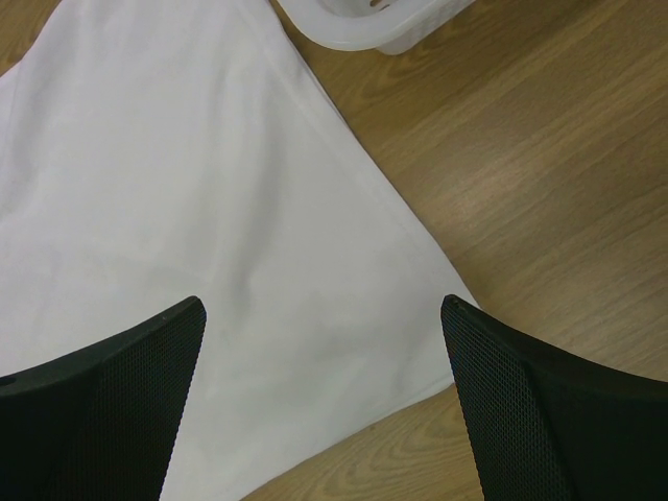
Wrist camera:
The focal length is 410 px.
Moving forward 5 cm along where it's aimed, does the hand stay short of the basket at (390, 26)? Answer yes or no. yes
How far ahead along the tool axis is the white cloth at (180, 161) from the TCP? approximately 18.0 cm
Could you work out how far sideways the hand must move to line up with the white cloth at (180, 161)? 11.5 cm left
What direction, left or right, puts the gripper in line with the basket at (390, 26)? right
